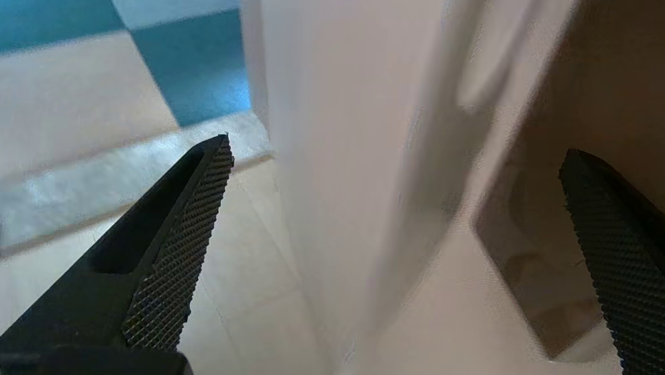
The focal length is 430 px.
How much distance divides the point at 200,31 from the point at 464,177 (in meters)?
1.885

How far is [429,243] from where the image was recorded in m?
0.293

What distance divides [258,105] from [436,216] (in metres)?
1.210

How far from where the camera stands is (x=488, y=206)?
0.675 feet

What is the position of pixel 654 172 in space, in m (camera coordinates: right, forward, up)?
(0.089, 0.113, 0.004)

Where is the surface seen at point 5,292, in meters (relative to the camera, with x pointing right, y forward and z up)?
(-0.777, 1.071, -0.249)

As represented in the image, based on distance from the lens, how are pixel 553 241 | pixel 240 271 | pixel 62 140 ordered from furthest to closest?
pixel 62 140 → pixel 240 271 → pixel 553 241

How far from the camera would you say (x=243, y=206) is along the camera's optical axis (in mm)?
1286

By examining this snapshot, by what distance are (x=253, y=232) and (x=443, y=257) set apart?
0.997 m

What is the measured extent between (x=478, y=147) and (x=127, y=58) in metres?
1.810

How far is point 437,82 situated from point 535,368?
0.153 m

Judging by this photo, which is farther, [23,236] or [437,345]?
[23,236]

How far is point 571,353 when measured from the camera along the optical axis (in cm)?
16.4

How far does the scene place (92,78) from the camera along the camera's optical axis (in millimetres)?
1629

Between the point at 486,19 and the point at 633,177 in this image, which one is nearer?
the point at 633,177

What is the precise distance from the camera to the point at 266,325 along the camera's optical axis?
105.6 cm

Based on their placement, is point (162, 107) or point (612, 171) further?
point (162, 107)

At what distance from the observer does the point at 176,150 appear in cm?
138.3

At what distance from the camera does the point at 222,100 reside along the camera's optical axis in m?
1.577

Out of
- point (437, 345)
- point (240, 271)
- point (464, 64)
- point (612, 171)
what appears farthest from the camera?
point (240, 271)

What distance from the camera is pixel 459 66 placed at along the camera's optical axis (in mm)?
210

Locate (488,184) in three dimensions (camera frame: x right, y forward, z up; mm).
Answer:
(75, 203, 1)
